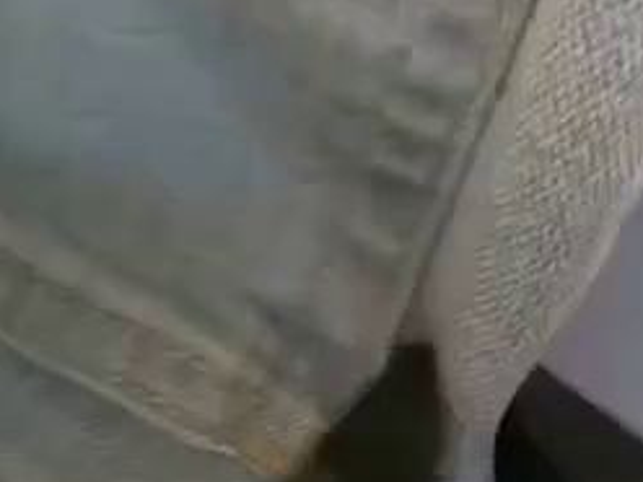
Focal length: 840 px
The depth of the spot at pixel [239, 320] is 0.139 m.
The real-world distance between the spot at pixel [239, 320] and the spot at pixel [294, 286] is approximately 0.012 m.
In the depth comparison of the spot at pixel [576, 136] and the spot at pixel [359, 6], the closer one is the spot at pixel [576, 136].
The camera is separated from the spot at pixel [24, 89] by 0.141 m.
A straight line from the spot at pixel [359, 6] to the spot at pixel [592, 392] would be 0.071 m long.
The camera is separated from the spot at pixel [592, 392] by 0.133 m.
